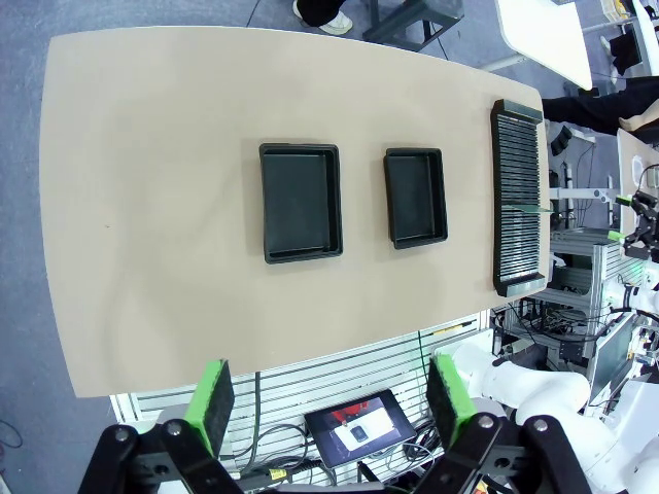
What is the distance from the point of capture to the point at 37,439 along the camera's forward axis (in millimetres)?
1111

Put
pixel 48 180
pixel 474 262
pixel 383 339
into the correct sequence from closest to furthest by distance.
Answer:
pixel 48 180
pixel 383 339
pixel 474 262

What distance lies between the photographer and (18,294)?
3.499 ft

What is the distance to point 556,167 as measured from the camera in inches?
95.22

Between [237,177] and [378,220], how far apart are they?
276 mm

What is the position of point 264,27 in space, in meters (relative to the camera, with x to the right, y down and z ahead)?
(-0.283, -0.964, 1.378)

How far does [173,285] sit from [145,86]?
31.8 centimetres

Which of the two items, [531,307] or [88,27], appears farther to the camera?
[531,307]

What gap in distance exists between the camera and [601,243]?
5.018 feet

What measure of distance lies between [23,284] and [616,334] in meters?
2.762

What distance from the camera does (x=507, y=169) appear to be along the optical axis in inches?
32.45

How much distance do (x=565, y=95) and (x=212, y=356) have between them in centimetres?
322.5

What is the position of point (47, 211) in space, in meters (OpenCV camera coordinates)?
(-0.427, -0.060, 0.445)

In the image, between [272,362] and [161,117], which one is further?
[272,362]

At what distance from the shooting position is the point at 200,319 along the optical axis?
571mm

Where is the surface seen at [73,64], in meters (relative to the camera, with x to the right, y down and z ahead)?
(-0.402, -0.294, 0.428)

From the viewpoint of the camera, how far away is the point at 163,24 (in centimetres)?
119.4

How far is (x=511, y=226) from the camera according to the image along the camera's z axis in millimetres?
850

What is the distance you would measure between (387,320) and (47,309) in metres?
1.275

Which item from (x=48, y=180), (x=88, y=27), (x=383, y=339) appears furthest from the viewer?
(x=88, y=27)

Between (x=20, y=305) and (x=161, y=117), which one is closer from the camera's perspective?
(x=161, y=117)

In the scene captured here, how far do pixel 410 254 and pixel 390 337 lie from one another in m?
0.173

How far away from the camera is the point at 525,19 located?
876 millimetres
